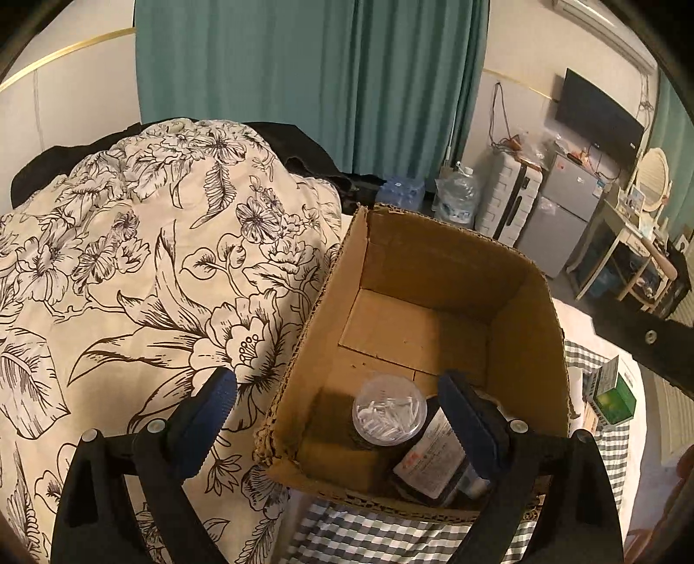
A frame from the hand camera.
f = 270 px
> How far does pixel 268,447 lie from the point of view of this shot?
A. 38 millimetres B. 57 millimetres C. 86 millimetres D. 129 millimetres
D. 129 millimetres
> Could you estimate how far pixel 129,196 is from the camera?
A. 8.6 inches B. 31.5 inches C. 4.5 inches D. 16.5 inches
A. 8.6 inches
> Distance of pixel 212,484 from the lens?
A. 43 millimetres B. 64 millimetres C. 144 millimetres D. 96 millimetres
C. 144 millimetres
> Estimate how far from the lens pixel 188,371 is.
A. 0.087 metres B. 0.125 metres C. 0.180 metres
C. 0.180 metres
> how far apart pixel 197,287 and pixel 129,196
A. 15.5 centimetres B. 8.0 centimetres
A. 15.5 centimetres
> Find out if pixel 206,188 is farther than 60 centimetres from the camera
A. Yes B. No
B. No
